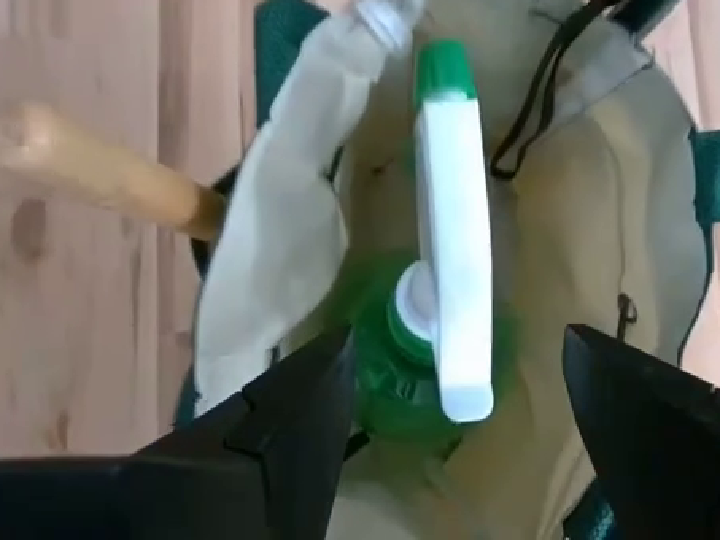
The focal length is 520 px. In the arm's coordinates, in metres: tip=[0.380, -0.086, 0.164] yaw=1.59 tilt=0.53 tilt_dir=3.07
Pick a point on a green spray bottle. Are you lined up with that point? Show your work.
Green spray bottle: pixel (439, 312)
Spot straight below the gripper: (460, 342)
Error right in the image ≈ -0.005 m
Error up in the image ≈ 0.007 m
Image right, in the arm's axes = (cos(yaw), sin(yaw)) = (cos(1.59), sin(1.59)) = (-0.019, 1.000)
Image up, in the arm's axes = (-sin(yaw), cos(yaw)) = (-1.000, -0.019)
Move = error right * image right + error up * image up = -0.005 * (-0.019, 1.000) + 0.007 * (-1.000, -0.019) = (-0.007, -0.005) m
Goal = tip + move = (0.380, -0.086) + (-0.007, -0.005) = (0.373, -0.091) m
Length of the move = sqrt((-0.007)^2 + (-0.005)^2) = 0.009 m
Lined up (within 0.02 m)? 0.009 < 0.02, so yes
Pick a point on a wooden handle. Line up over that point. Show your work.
Wooden handle: pixel (96, 169)
Spot straight below the gripper: (460, 342)
Error right in the image ≈ -0.085 m
Error up in the image ≈ 0.039 m
Image right, in the arm's axes = (cos(yaw), sin(yaw)) = (cos(1.59), sin(1.59)) = (-0.019, 1.000)
Image up, in the arm's axes = (-sin(yaw), cos(yaw)) = (-1.000, -0.019)
Move = error right * image right + error up * image up = -0.085 * (-0.019, 1.000) + 0.039 * (-1.000, -0.019) = (-0.037, -0.086) m
Goal = tip + move = (0.380, -0.086) + (-0.037, -0.086) = (0.343, -0.172) m
Length of the move = sqrt((-0.037)^2 + (-0.086)^2) = 0.094 m
Lined up to begin with (within 0.02 m)? 0.094 >= 0.02, so no
